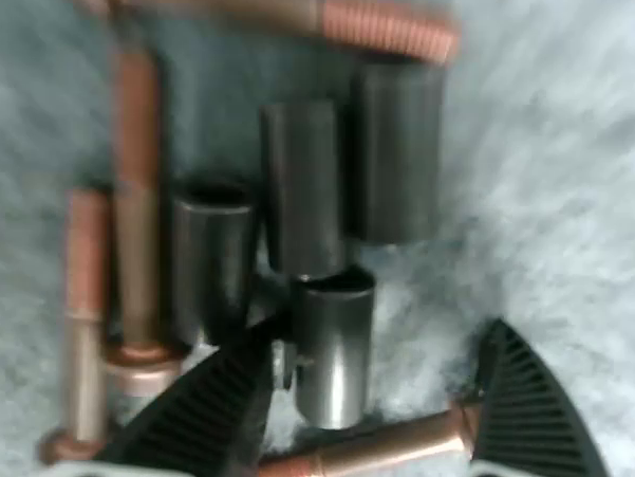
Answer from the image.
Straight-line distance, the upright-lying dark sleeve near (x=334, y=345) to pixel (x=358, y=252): 0.021 meters.
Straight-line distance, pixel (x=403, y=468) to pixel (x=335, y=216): 0.077 meters.
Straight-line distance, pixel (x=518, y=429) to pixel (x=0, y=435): 0.129 meters.
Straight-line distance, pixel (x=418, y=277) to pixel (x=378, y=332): 0.017 meters.
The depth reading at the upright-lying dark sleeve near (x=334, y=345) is 0.103 meters.
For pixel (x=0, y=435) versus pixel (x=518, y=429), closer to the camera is pixel (x=518, y=429).
